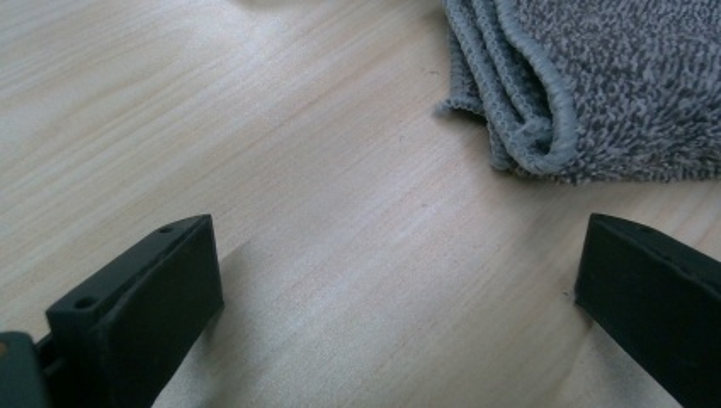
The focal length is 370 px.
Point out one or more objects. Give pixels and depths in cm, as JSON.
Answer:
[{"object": "cloth", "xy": [597, 87], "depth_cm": 9.4}]

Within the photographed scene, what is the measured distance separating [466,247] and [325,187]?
0.045 meters

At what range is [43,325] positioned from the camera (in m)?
0.093

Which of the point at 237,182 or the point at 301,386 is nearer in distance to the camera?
the point at 301,386

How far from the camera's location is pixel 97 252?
102mm

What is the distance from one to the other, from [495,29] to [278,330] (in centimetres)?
10.7

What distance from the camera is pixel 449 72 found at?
12.7 centimetres

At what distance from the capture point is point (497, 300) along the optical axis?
0.097 m

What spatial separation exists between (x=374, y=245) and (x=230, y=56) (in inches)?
3.54

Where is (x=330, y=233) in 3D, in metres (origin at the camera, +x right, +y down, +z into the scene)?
(-0.008, 0.009, 0.105)

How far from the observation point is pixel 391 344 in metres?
0.092

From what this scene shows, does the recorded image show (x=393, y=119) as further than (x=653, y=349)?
Yes

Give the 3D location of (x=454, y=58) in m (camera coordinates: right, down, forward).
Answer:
(0.033, -0.050, 0.127)

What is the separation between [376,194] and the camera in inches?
4.35

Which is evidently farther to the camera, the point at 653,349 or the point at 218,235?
the point at 218,235

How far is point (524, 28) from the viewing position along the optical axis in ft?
0.351

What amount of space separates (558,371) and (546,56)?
81mm

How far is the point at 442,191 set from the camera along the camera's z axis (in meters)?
0.111
